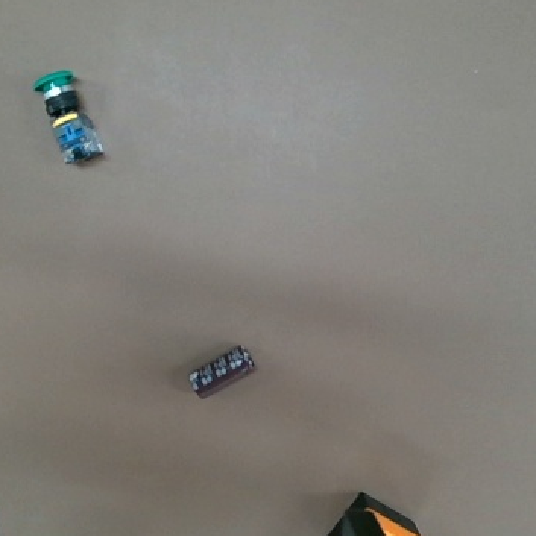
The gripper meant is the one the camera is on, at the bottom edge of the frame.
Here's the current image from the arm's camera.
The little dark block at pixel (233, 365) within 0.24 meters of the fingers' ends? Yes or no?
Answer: No
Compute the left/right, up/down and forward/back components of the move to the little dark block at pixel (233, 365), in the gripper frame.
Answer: 0.033 meters to the right; 0.043 meters down; 0.417 meters forward
